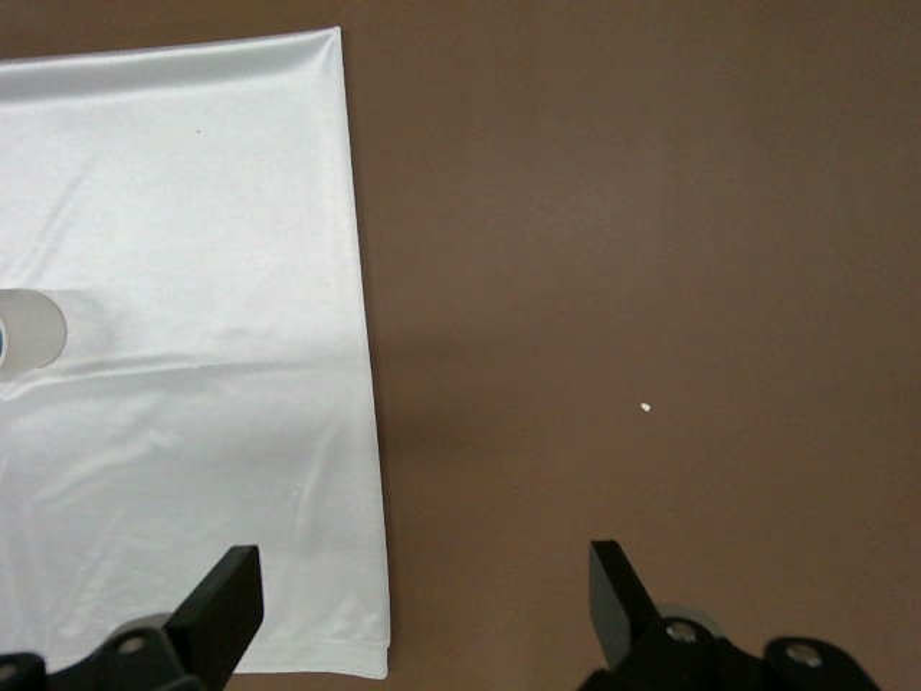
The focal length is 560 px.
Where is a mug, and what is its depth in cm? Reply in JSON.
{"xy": [28, 330], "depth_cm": 57.4}
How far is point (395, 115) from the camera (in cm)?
56.4
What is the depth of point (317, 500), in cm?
62.8
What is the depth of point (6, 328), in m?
0.543
